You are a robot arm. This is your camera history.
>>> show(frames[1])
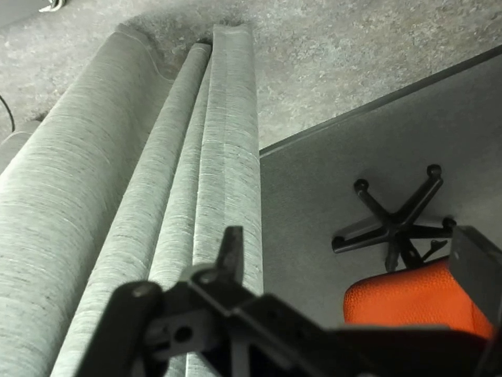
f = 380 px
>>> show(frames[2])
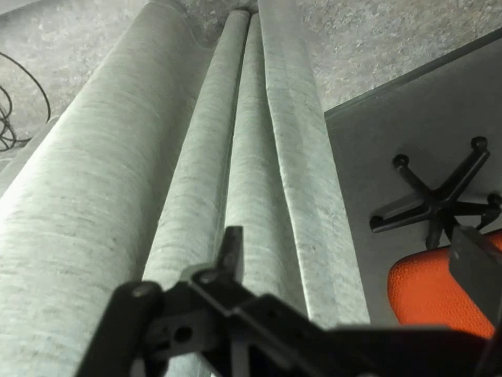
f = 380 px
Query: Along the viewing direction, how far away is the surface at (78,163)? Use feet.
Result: 1.3
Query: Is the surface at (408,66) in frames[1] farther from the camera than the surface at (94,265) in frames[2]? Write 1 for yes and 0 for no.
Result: 1
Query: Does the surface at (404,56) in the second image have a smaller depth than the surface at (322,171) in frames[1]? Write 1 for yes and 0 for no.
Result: 1
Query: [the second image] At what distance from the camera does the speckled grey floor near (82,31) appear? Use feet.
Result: 4.5
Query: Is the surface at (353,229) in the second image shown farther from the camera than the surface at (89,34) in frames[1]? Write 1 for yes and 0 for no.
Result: 1
